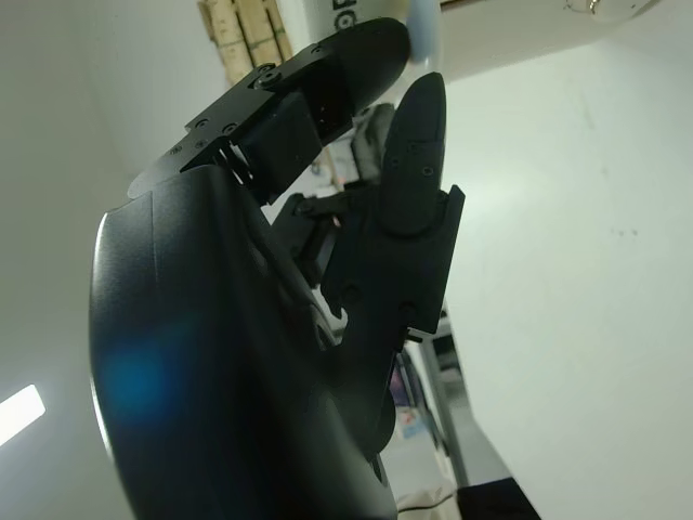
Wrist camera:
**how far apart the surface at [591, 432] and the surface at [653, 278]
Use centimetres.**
Approximately 19.9 cm.

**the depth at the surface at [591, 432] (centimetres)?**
Approximately 29.7 cm.

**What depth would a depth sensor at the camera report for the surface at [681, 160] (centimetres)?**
Approximately 14.6 cm.

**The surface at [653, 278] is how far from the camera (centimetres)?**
Approximately 18.4 cm.

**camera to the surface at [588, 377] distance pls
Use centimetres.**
Approximately 27.7 cm.

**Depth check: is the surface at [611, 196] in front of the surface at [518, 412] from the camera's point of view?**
Yes.

